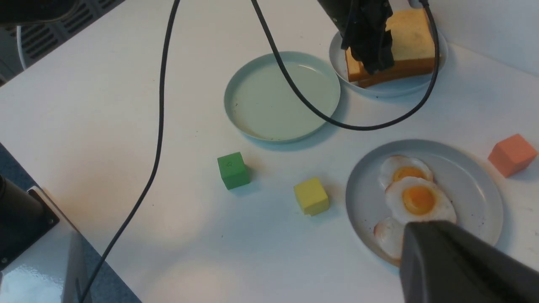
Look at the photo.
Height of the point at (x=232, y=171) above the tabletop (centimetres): 3.4
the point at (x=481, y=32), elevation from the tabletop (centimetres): 3.9
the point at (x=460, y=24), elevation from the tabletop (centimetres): 4.1
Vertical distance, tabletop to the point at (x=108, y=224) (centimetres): 0.0
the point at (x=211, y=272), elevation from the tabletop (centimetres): 0.0
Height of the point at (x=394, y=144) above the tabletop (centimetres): 1.7
